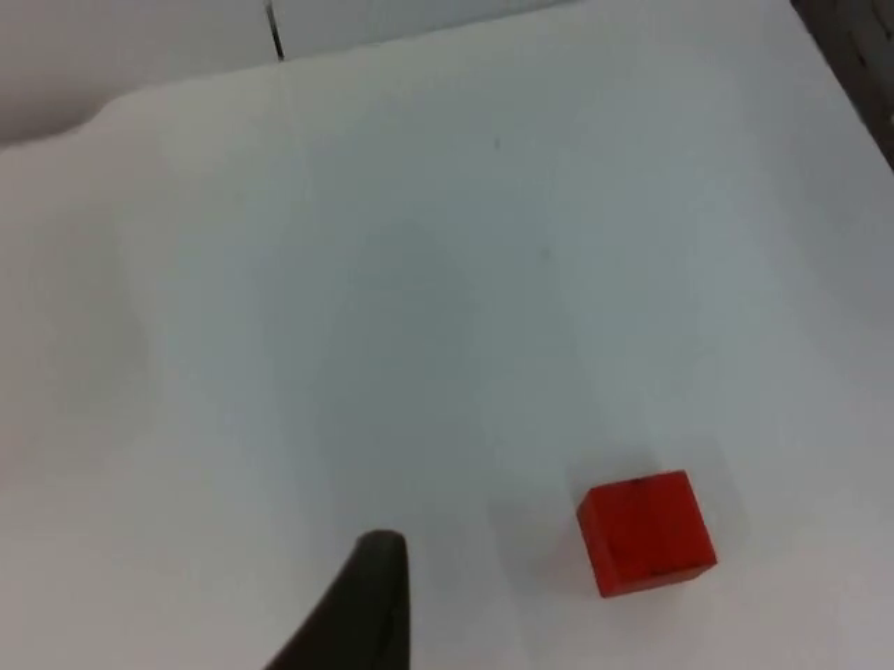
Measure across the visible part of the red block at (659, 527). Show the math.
Real size ≈ 6.3 cm
Edges: (587, 549), (701, 516)
Size in pixels = √((701 - 587)² + (549 - 516)²) = 119 px
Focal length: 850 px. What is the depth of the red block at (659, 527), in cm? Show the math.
Distance from the camera = focal length · real size / size in pixels = 850 · 6.3 / 119 = 45.0 cm
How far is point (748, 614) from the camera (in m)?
0.443
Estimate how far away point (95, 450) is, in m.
0.486
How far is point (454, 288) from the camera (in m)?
0.531
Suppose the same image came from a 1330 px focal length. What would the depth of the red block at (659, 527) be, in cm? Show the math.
Distance from the camera = focal length · real size / size in pixels = 1330 · 6.3 / 119 = 70.4 cm
